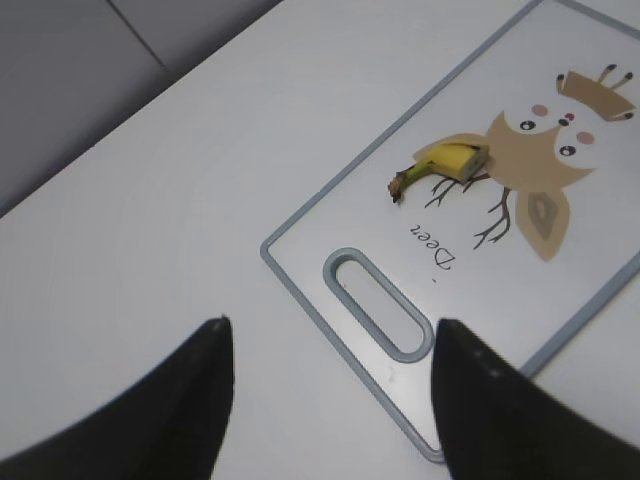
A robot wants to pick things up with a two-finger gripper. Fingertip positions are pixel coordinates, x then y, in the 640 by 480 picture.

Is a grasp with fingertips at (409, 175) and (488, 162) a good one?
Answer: No

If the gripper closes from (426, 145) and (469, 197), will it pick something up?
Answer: Yes

